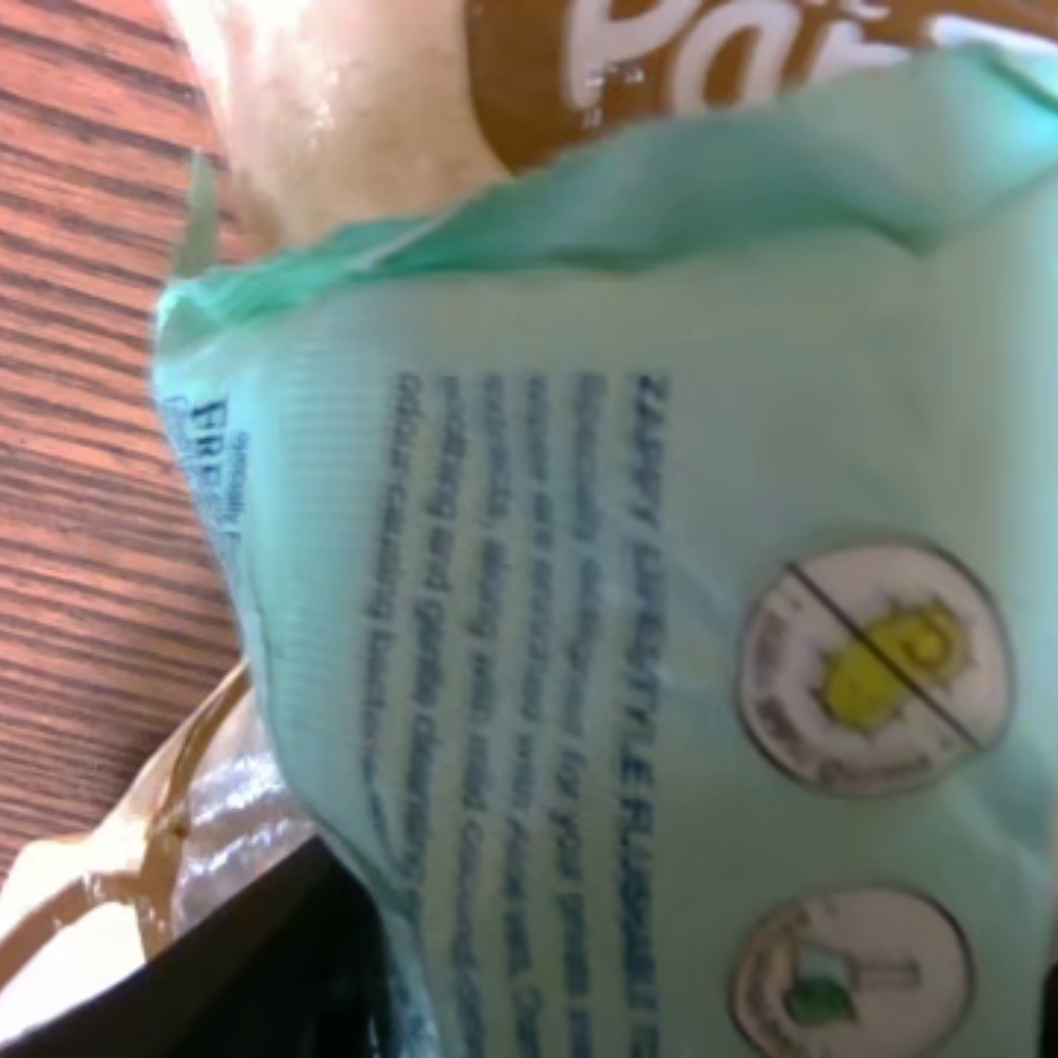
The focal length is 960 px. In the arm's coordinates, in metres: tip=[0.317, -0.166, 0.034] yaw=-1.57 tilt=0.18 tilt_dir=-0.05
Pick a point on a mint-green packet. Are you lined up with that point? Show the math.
Mint-green packet: pixel (659, 439)
Spot straight below the gripper: (650, 691)
Gap right in the picture: about 0.000 m
Gap up in the picture: about 0.048 m
Picture right, in the arm's axes = (cos(yaw), sin(yaw)) = (cos(-1.57), sin(-1.57)) = (0.001, -1.000)
Picture up, in the arm's axes = (-sin(yaw), cos(yaw)) = (1.000, 0.001)
Move = gap right * picture right + gap up * picture up = 0.000 * (0.001, -1.000) + 0.048 * (1.000, 0.001) = (0.048, 0.000) m
Target = tip + move = (0.317, -0.166) + (0.048, 0.000) = (0.365, -0.166) m
Distance to move = sqrt(0.048^2 + 0.000^2) = 0.048 m
Lined up (within 0.02 m)? 0.048 >= 0.02, so no
